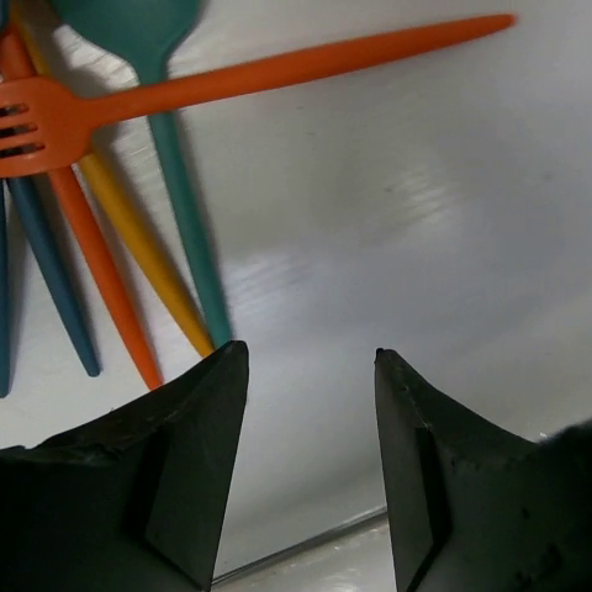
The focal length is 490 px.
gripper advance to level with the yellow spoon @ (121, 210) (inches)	1.5
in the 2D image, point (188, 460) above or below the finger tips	below
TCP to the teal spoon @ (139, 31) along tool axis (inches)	2.2
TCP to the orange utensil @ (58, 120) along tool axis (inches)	1.5
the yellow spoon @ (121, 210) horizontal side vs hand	left
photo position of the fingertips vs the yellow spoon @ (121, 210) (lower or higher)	lower
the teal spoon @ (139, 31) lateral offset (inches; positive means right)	-1.8
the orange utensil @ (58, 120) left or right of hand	left
